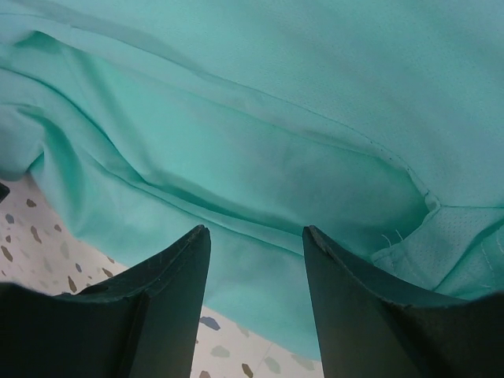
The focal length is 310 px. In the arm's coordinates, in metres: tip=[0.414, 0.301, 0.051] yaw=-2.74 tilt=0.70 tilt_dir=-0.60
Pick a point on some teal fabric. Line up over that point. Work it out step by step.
Teal fabric: at (257, 120)
Spot straight below the gripper: (281, 208)
Offset right in the image ≈ -0.015 m
Offset up in the image ≈ 0.050 m
Image right, in the arm's axes = (cos(yaw), sin(yaw)) = (cos(-2.74), sin(-2.74)) = (-0.920, -0.391)
Image up, in the arm's axes = (-sin(yaw), cos(yaw)) = (0.391, -0.920)
Move = offset right × image right + offset up × image up = -0.015 × (-0.920, -0.391) + 0.050 × (0.391, -0.920) = (0.033, -0.040) m
New position = tip + move = (0.414, 0.301) + (0.033, -0.040) = (0.447, 0.261) m
Length of the move = √(0.033² + (-0.040)²) = 0.052 m
Lined up to begin with (within 0.02 m)? 0.052 ≥ 0.02, so no
